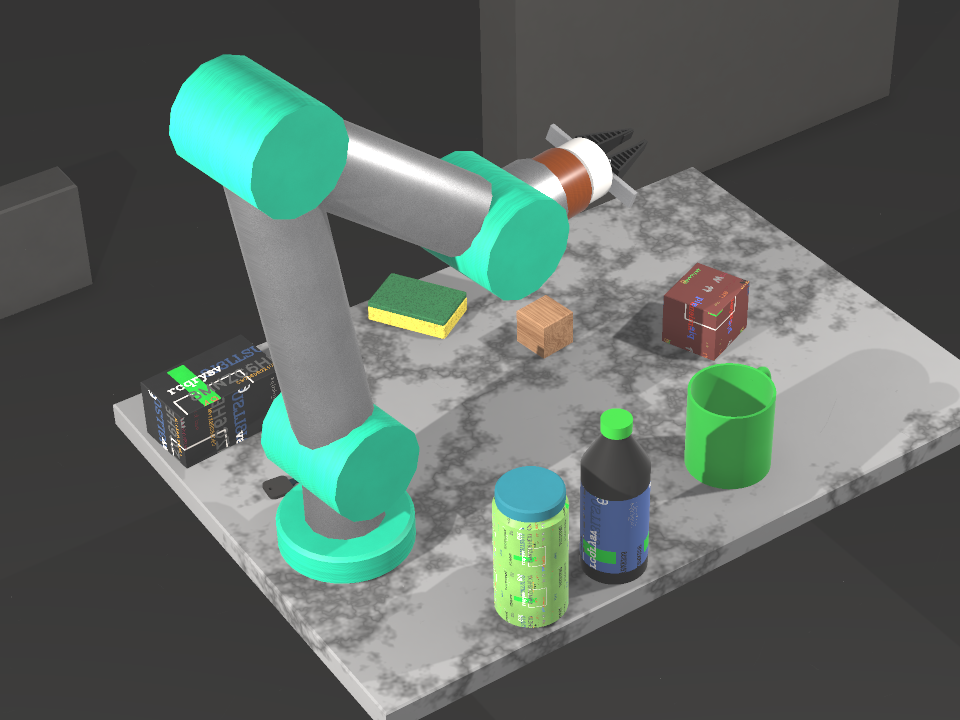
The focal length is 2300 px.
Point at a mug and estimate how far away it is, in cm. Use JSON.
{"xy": [730, 425], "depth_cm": 226.1}
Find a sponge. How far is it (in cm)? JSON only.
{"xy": [417, 305], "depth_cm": 252.4}
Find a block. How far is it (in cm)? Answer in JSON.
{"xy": [544, 326], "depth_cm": 246.0}
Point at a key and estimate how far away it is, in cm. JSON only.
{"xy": [278, 486], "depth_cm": 232.5}
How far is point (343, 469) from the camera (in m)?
2.12
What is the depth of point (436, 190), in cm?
203.6
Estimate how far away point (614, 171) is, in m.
2.23
